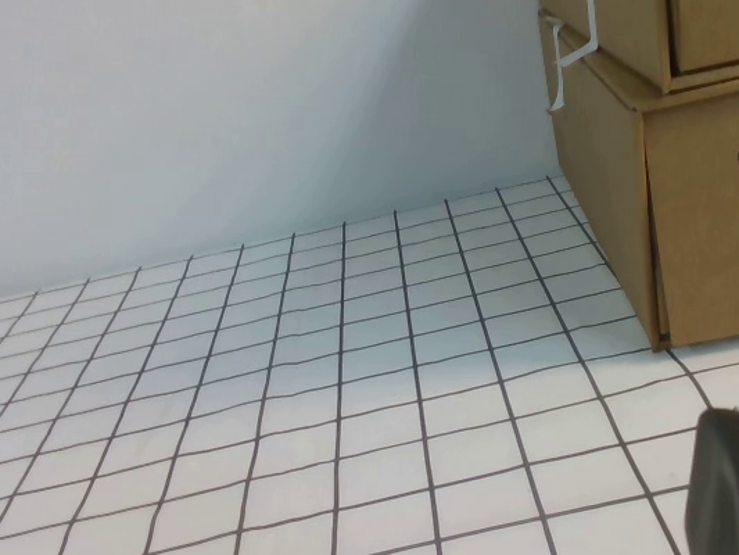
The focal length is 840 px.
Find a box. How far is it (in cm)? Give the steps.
Pixel: (670, 171)
Endpoints: (719, 84), (720, 337)
Size in pixels = sqrt((720 - 719)^2 + (337 - 84)^2) = 253 px
True size ≈ 13.9 cm
Distance from the camera = focal length * true size / size in pixels = 840 * 13.9 / 253 = 46.2 cm
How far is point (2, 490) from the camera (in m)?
0.51
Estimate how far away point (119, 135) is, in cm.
73.6
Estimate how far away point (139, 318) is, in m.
0.70
